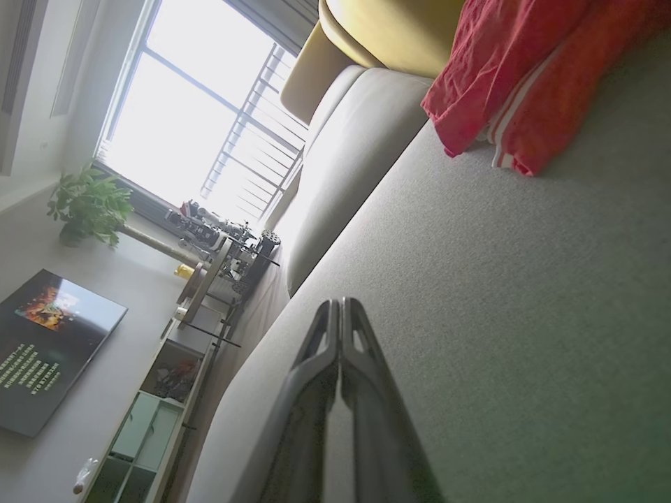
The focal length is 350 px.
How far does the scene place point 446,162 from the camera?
31.3 centimetres

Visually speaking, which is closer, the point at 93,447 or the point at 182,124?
the point at 93,447

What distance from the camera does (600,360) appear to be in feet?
0.465

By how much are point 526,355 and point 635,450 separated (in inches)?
2.13

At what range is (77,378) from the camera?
7.661ft

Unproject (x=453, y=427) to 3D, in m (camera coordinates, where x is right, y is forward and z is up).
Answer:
(0.064, 0.187, -0.096)

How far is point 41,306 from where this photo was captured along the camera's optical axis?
252.5 centimetres

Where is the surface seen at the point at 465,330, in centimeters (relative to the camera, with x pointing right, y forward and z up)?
(7.7, 20.6, -4.8)

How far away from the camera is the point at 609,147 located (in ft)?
0.589

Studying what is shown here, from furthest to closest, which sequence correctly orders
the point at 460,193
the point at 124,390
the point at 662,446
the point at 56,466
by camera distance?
the point at 124,390
the point at 56,466
the point at 460,193
the point at 662,446

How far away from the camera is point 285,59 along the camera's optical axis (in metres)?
3.341

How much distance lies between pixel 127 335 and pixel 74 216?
4.102 ft

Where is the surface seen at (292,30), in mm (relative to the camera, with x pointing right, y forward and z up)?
(-394, 3130, 2034)

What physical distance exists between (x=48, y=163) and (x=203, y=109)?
5.165 feet

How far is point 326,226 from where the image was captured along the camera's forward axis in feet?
2.457

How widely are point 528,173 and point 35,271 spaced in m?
3.612

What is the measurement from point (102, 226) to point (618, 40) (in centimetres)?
380.2

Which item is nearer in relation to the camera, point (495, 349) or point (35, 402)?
point (495, 349)

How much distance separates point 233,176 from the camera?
3.827m

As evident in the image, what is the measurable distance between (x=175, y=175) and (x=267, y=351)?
3730 millimetres

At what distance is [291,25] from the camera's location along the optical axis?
3112mm

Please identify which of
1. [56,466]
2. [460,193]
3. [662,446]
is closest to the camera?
[662,446]

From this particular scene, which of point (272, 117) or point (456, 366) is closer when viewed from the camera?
point (456, 366)
